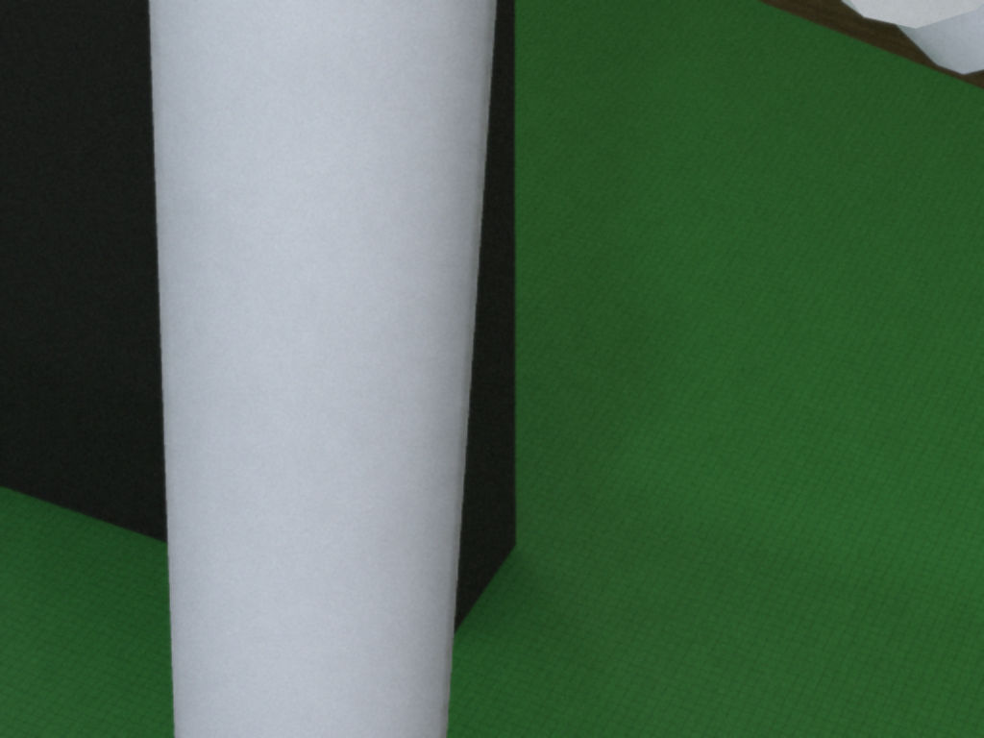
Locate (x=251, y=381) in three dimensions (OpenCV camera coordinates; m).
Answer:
(-0.046, 0.002, 0.419)

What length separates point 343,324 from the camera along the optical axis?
409 millimetres

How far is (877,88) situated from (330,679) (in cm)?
278.0

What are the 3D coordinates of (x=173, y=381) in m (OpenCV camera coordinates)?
(-0.063, 0.002, 0.436)

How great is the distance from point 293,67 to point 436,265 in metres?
0.054

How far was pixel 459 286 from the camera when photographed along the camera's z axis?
0.424 meters

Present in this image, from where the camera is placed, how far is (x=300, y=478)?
1.412ft

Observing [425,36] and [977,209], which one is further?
[977,209]

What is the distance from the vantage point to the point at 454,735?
218.8 centimetres

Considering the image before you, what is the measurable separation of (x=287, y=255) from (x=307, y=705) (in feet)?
0.373

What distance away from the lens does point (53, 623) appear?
2.316 meters

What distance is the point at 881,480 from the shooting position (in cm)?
248.2

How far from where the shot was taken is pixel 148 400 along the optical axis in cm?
228.0

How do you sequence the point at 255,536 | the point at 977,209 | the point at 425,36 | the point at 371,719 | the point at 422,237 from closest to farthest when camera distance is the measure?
1. the point at 425,36
2. the point at 422,237
3. the point at 255,536
4. the point at 371,719
5. the point at 977,209

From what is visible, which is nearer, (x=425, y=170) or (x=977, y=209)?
(x=425, y=170)

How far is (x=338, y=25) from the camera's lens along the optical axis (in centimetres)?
37.3

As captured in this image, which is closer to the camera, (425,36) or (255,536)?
(425,36)

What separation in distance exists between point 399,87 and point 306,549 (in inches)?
4.11

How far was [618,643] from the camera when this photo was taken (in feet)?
7.500

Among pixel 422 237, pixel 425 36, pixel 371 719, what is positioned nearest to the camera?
pixel 425 36

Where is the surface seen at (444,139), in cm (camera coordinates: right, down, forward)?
(-0.9, -4.1, 39.8)

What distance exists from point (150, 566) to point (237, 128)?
203.6 cm

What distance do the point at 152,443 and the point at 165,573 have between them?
0.152 m
